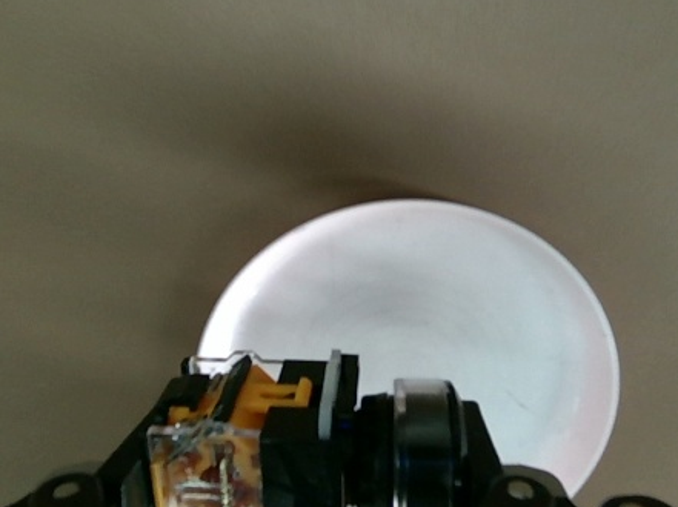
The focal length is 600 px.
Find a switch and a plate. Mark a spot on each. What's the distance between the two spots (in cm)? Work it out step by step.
Switch: at (309, 453), depth ~ 11.9 cm
Plate: at (480, 300), depth ~ 26.6 cm
Offset across the image ~ 6.4 cm
Depth offset = 26.6 - 11.9 = 14.7 cm
Distance = sqrt(offset across the image**2 + depth offset**2) = sqrt(6.4**2 + 14.7**2) = 16.0 cm
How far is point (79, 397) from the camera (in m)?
0.28
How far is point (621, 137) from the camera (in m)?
0.25
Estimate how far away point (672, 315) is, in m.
0.27
